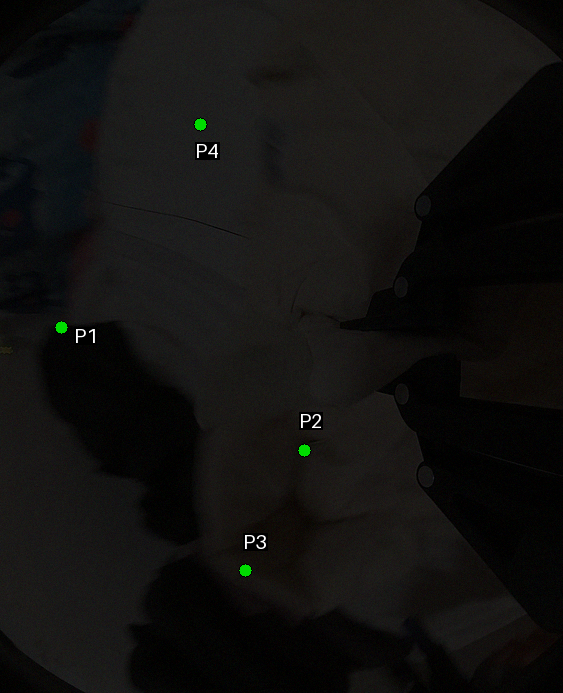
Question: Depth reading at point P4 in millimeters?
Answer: 210 millimetres.

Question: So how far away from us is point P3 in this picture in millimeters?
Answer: 221 millimetres.

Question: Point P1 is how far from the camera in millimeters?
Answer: 402 millimetres.

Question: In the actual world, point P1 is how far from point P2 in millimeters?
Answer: 513 millimetres.

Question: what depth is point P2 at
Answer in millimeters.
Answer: 269 millimetres.

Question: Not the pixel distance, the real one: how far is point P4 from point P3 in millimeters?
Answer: 503 millimetres.

